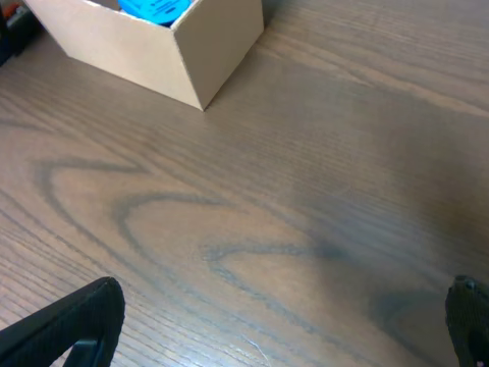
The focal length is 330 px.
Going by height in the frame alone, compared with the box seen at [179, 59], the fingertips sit lower.
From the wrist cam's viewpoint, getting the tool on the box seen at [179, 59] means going up.
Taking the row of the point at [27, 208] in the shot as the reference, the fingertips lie below it.
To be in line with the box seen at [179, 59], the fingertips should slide 87 millimeters to the left.
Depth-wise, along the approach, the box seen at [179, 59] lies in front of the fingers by 221 millimeters.
